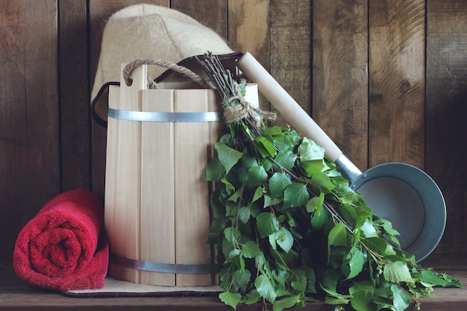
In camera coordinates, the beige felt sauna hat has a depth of 1.34 metres.
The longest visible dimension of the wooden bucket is 0.32 metres.
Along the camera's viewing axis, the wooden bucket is 1.20 metres out.
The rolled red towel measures 0.13 metres across.
